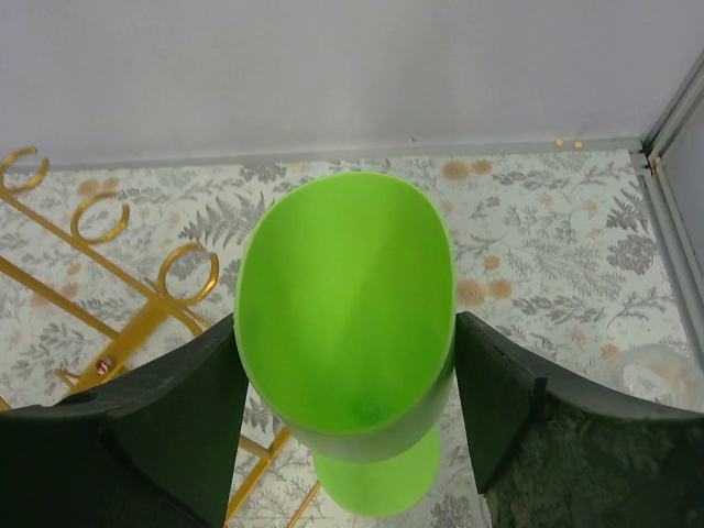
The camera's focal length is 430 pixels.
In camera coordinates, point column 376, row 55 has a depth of 0.555 m.
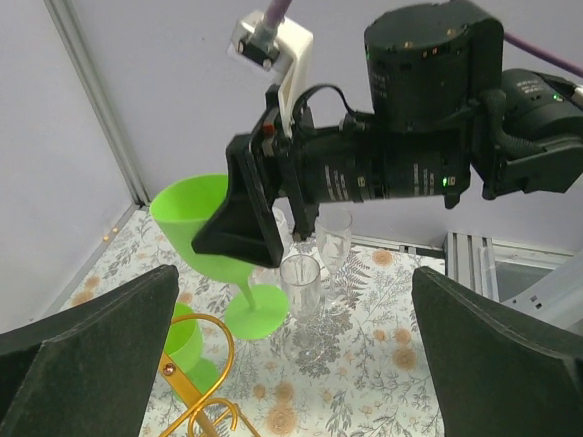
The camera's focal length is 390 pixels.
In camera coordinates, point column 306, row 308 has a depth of 0.655 m.
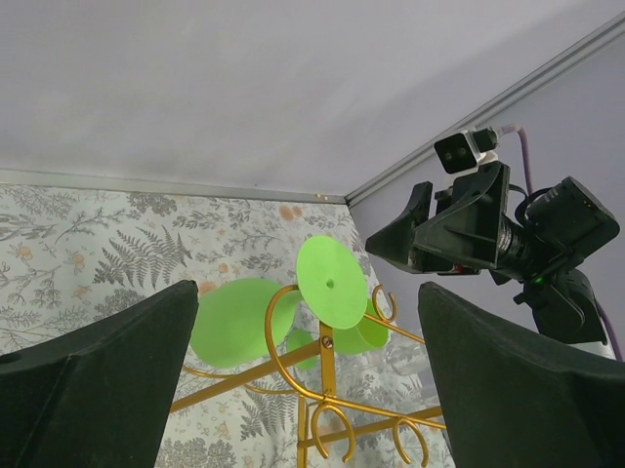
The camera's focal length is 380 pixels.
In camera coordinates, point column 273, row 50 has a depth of 0.467 m.
